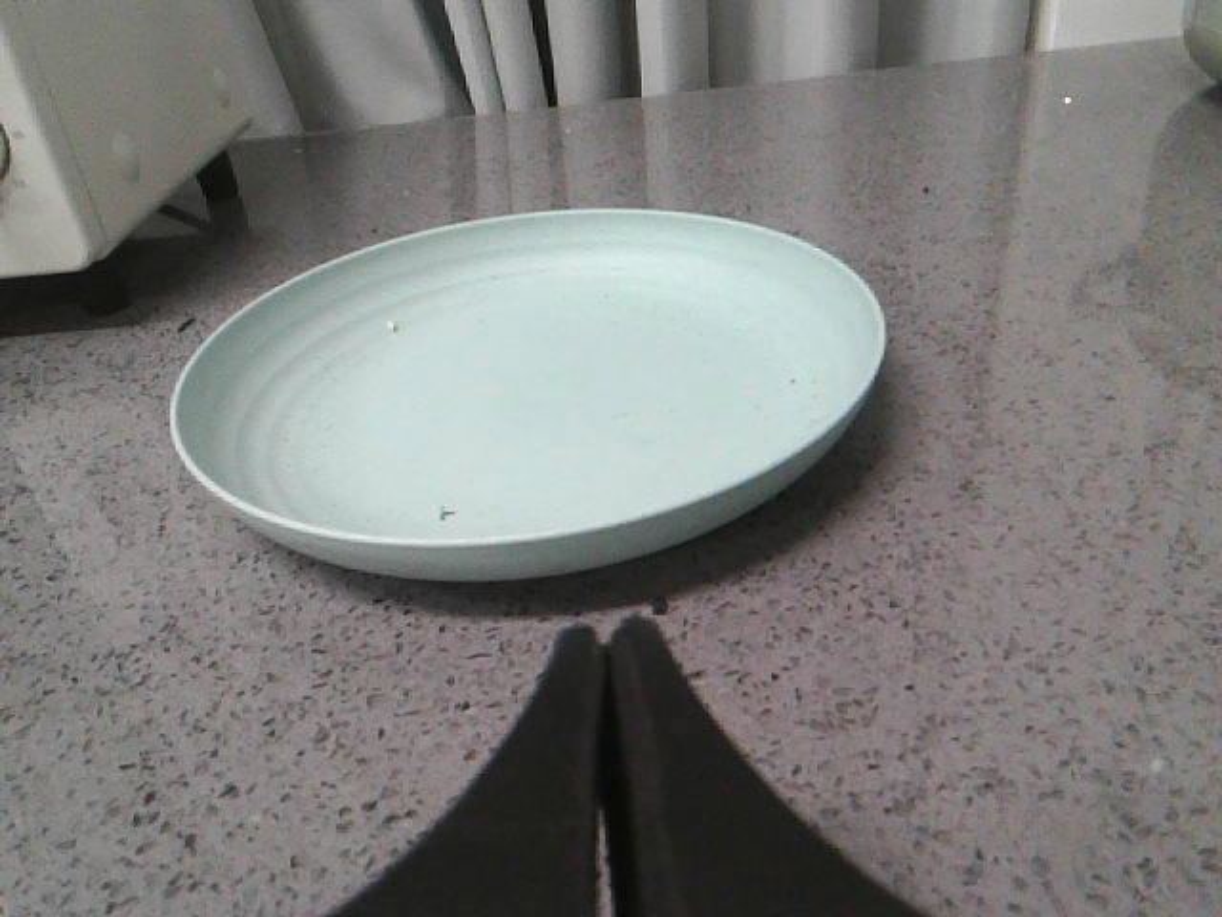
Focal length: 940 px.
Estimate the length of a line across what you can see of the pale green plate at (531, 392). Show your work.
Physical span ~ 18.3 cm
Opposite edges: (176, 446), (883, 345)
Apparent span = sqrt((883 - 176)**2 + (446 - 345)**2) = 714 px
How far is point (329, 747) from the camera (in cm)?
18.6
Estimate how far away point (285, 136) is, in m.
0.613
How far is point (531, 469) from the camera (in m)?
0.257
